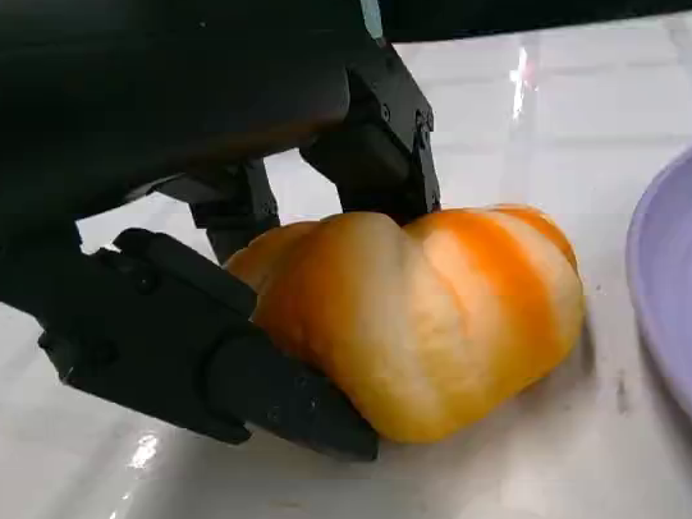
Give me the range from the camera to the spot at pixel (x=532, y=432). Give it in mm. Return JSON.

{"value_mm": 133}

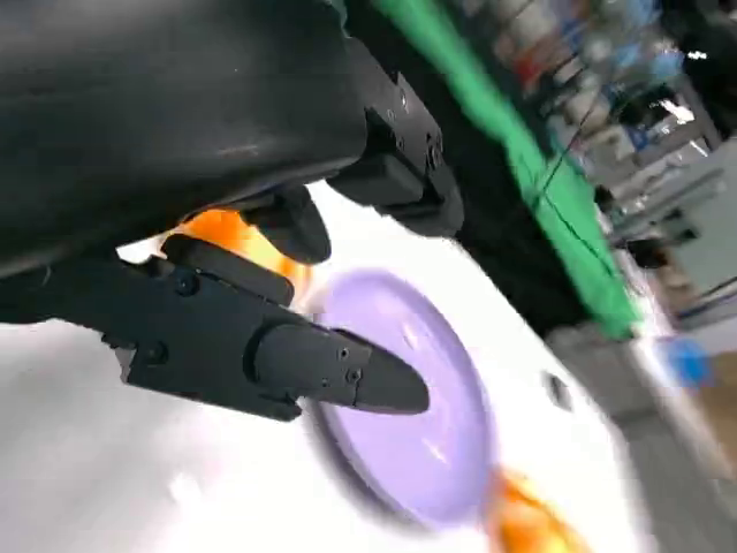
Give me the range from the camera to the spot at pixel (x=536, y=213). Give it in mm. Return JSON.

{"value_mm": 795}

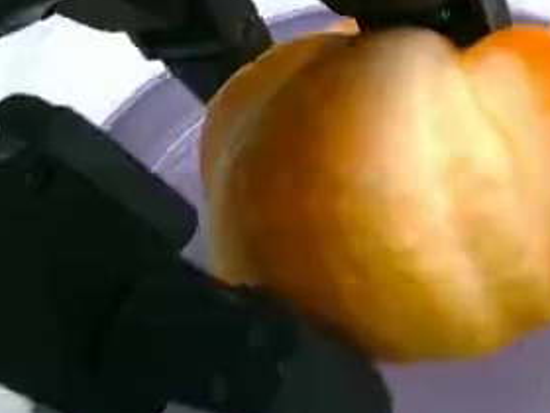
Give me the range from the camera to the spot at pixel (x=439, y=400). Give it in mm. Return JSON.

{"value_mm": 191}

